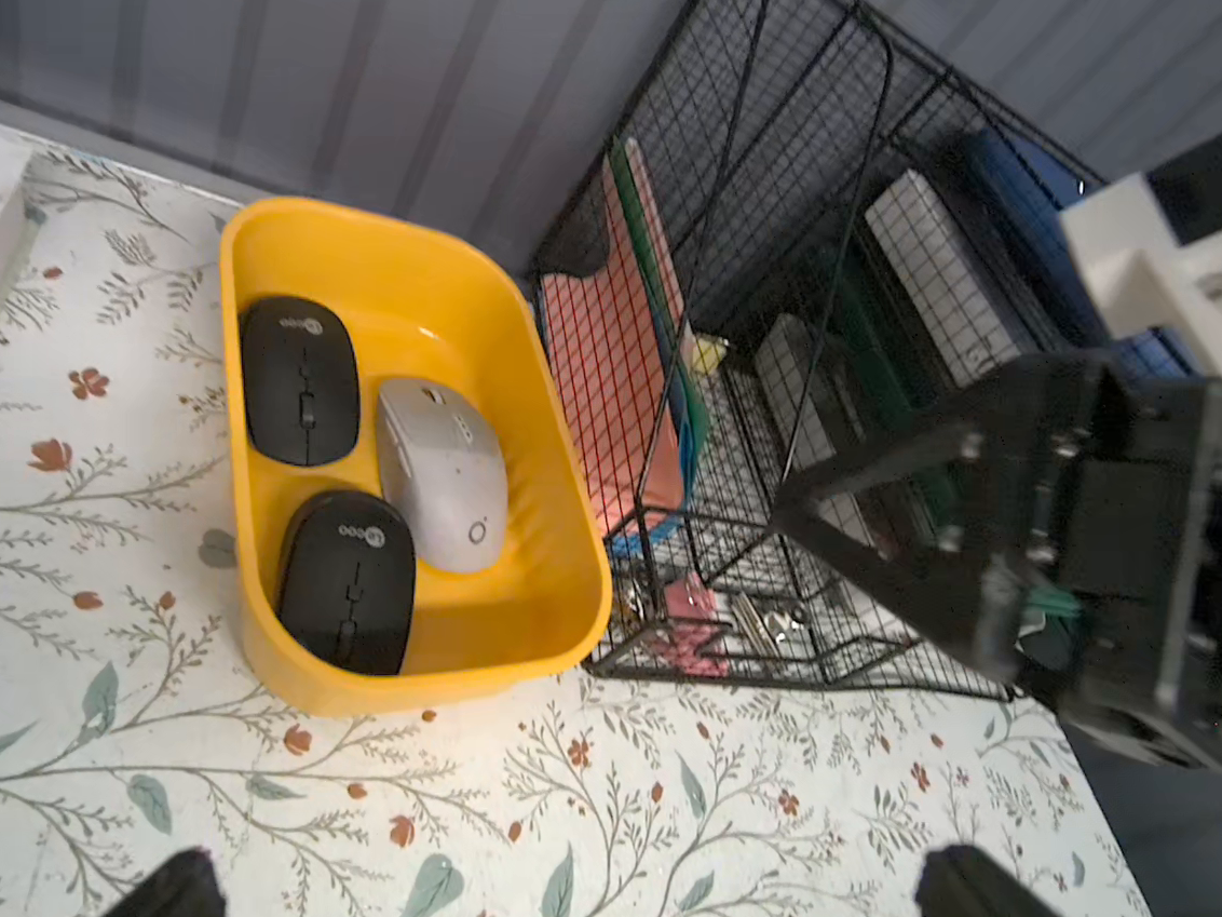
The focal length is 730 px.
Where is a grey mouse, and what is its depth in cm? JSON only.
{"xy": [440, 469], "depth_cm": 35.5}
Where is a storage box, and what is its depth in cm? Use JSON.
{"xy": [497, 616], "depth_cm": 37.1}
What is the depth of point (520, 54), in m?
0.44
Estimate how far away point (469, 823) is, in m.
0.32
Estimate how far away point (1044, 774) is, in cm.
55.1
